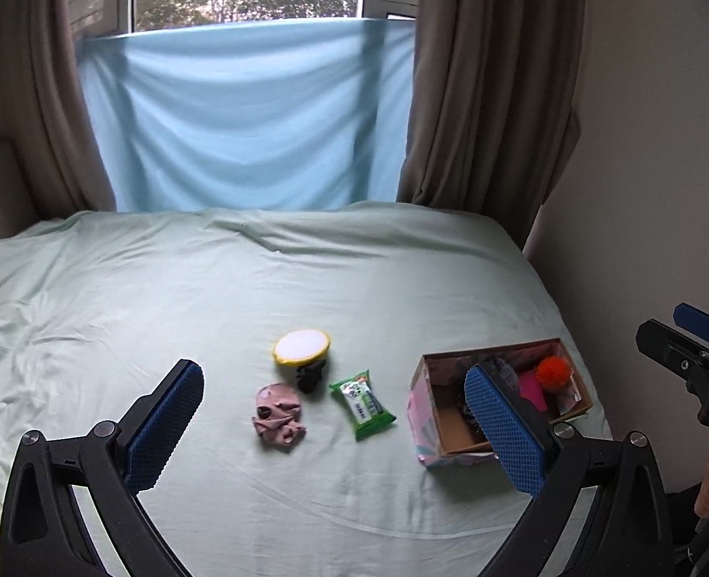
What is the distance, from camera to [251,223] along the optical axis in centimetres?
82.4

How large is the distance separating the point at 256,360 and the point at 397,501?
0.366 m

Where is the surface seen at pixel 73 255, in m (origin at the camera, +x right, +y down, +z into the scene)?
(-0.894, -0.101, 0.692)

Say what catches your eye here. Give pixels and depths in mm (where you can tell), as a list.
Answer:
- crumpled pink cloth [279, 417]: 470 mm
- cardboard box [442, 431]
- green wipes packet [362, 403]: 505 mm
- blue sheet [243, 117]: 905 mm
- beige wall [650, 168]
- pale green bed [183, 294]: 663 mm

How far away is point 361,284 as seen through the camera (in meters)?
0.749

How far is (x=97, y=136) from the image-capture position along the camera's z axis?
782 millimetres

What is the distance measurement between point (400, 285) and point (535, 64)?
84.2cm

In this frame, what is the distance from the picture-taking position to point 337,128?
98.4cm

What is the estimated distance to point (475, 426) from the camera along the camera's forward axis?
0.499 m

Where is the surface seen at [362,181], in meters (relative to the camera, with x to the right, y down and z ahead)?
(0.033, -0.405, 1.145)

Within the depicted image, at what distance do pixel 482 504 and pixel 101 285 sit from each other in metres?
1.002

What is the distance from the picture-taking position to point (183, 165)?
0.982 meters

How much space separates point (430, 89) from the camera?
0.721 meters

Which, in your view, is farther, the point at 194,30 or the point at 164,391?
the point at 194,30

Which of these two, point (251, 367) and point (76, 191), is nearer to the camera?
point (251, 367)

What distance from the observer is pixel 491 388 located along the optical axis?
9.4 cm

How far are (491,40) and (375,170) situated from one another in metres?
0.653

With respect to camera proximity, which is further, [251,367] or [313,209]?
[313,209]
